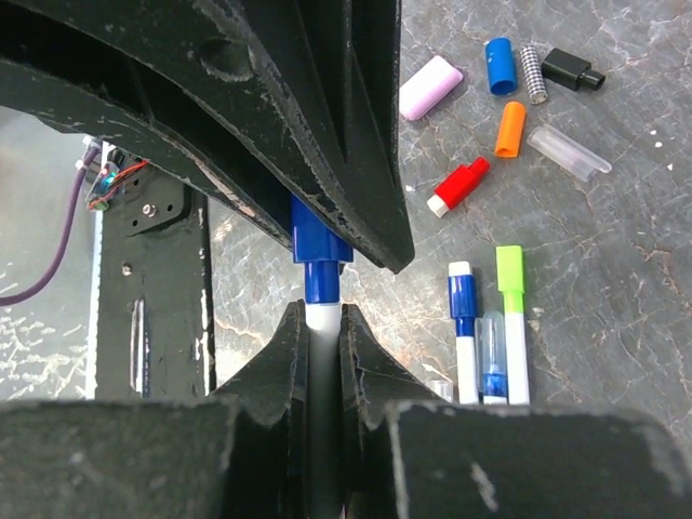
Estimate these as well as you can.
- What depth does the camera see pixel (20,389) at in inches? Leave out the unit.
= 16.0
- Is pixel (123,108) more remote from the camera than pixel (145,332)?
= No.
- Can you tell if pixel (55,169) is more than 30 inches away from the camera?
= No.
- From this vantage point, how far off is pixel (121,341) in inches? Leave out the unit.
= 14.5
